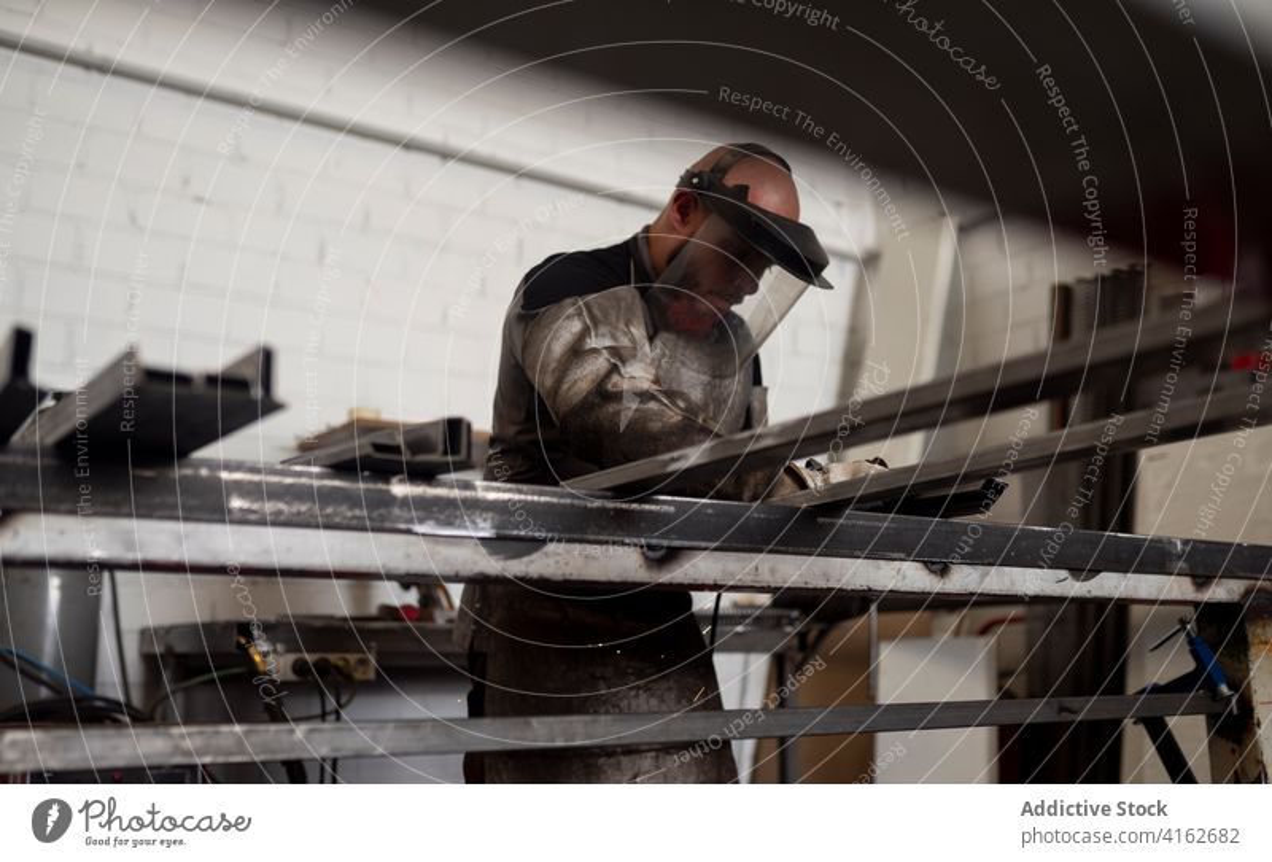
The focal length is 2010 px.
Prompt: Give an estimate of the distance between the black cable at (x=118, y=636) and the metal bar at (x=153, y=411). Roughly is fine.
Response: 5 feet

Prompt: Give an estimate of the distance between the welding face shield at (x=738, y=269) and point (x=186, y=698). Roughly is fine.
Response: 5 feet

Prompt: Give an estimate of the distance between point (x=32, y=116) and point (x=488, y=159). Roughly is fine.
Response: 3 feet

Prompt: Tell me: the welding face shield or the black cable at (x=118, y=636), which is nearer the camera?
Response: the welding face shield

